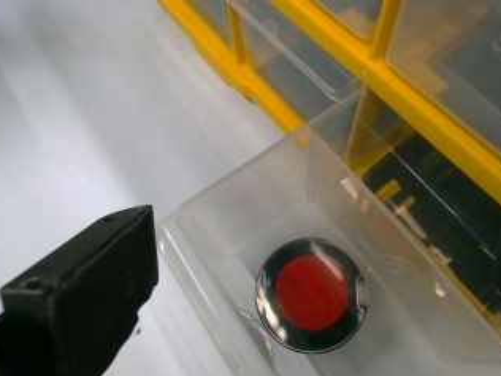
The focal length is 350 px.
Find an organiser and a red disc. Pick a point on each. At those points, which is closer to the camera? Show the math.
Organiser: pixel (298, 200), depth ~ 24.1 cm
Red disc: pixel (311, 287), depth ~ 19.0 cm
Comparison: 19.0 < 24.1
Closer: red disc
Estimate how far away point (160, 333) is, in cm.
21.0
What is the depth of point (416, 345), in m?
0.205
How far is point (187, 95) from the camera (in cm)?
29.1
